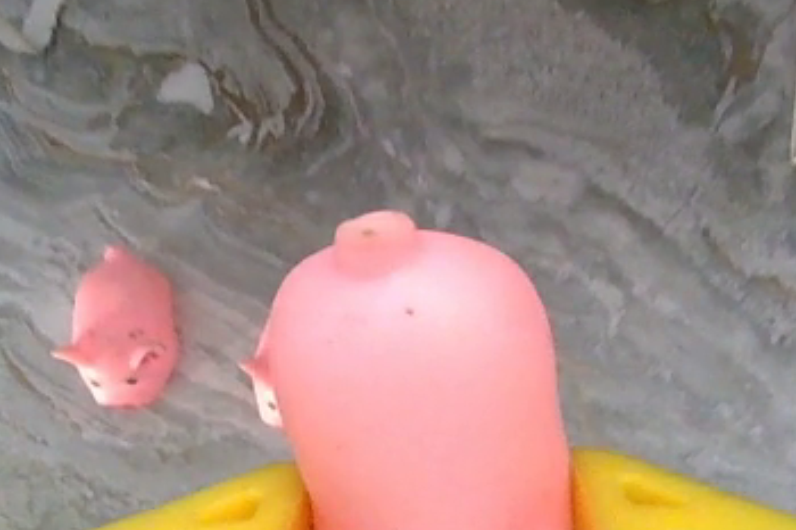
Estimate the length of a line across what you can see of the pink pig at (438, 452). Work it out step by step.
Physical size ≈ 2.4 cm
Edge pixels: (303, 477), (562, 431)
Size in the image = √((562 − 303)² + (477 − 431)²) = 263 px
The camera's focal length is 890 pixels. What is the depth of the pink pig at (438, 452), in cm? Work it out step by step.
Depth = focal length × physical size / size in the image = 890 × 2.4 / 263 = 8.1 cm
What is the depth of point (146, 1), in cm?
33.5
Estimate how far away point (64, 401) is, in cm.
29.2
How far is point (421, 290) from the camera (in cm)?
7.9
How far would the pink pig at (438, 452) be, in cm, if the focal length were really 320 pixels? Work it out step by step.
Depth = focal length × physical size / size in the image = 320 × 2.4 / 263 = 2.9 cm
